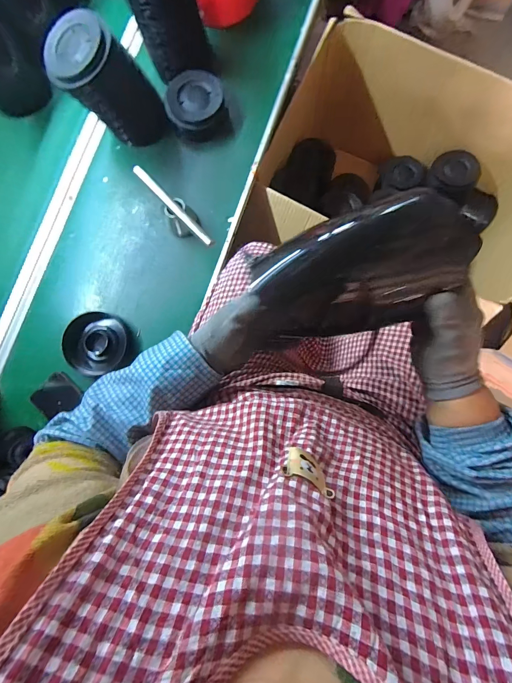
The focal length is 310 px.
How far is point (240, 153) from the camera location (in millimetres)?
634

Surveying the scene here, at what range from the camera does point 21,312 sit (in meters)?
0.60

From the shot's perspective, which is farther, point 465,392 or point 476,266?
point 476,266

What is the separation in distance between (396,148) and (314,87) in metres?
0.29

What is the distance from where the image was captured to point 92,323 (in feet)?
1.95

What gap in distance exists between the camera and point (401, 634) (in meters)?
0.18

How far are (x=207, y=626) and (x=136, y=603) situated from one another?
0.157ft

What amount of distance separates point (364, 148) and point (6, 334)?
1.03m

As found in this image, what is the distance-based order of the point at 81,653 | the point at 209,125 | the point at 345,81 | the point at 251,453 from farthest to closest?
the point at 345,81 → the point at 209,125 → the point at 251,453 → the point at 81,653

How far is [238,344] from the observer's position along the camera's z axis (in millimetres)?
348

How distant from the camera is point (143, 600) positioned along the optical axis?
181 mm

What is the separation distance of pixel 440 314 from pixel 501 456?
0.15 meters

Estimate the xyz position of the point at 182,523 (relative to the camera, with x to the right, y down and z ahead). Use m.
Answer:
(-0.053, 0.131, 0.220)

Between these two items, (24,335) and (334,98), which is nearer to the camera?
(24,335)

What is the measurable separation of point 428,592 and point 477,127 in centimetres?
100.8

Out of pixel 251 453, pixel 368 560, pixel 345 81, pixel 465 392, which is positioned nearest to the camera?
pixel 368 560

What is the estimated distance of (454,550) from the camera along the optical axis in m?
0.22

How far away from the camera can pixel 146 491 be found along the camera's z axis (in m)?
0.24

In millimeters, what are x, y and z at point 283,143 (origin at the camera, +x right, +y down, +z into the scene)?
(77, -568, 877)

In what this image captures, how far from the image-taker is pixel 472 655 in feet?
0.57

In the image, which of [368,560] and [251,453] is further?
[251,453]

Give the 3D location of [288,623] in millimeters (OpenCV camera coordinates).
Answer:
(18, 160, 174)

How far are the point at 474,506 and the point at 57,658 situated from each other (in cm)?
35.6
